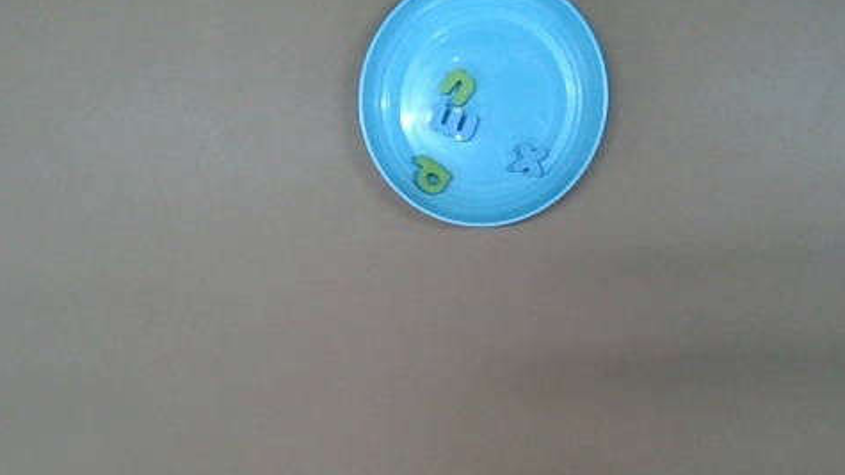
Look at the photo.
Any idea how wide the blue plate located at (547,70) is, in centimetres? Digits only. 19.9
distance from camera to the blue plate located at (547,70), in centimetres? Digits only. 56.3
